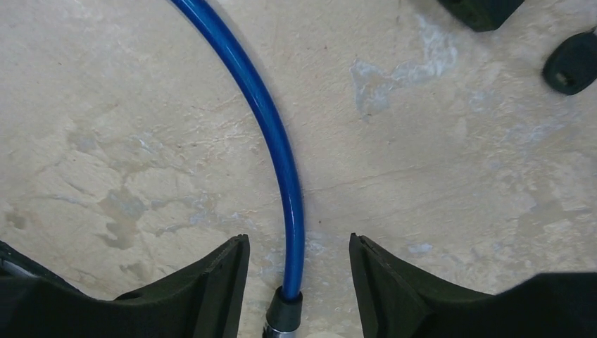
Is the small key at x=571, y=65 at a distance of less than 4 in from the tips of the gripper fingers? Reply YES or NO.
NO
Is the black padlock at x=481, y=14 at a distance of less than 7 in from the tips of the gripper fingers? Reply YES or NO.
YES
